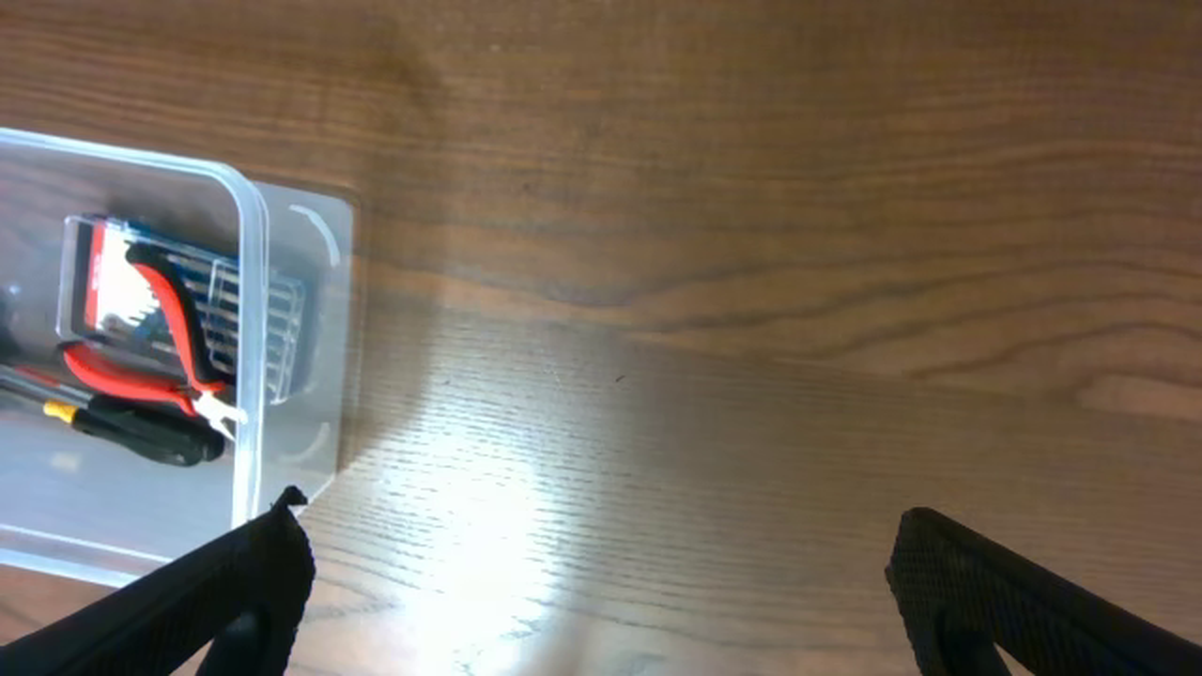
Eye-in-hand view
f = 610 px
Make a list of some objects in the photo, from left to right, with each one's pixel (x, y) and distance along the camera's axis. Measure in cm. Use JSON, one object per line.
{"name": "clear plastic bin", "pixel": [72, 504], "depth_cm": 37.8}
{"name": "clear plastic case", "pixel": [104, 303], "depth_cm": 33.8}
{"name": "black yellow screwdriver", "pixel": [153, 434], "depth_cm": 33.2}
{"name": "red pliers", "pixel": [196, 395], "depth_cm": 31.9}

